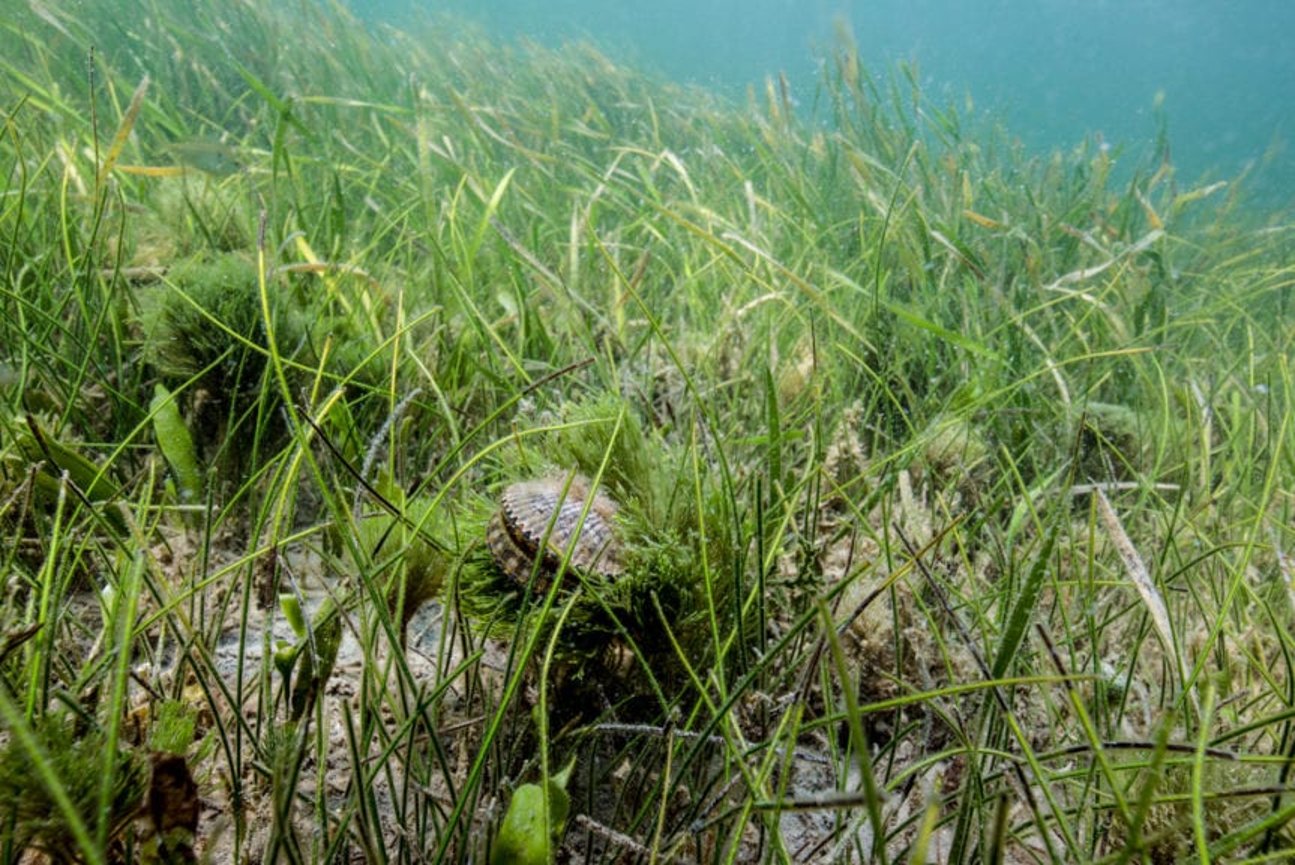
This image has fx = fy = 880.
Could you tell me the width of the scallop shell at (554, 530)? Tell me briefly.
=> Close to 0.055 meters.
Say the depth of the scallop shell at (554, 530). Tell me briefly.
=> Maybe 0.372 meters.
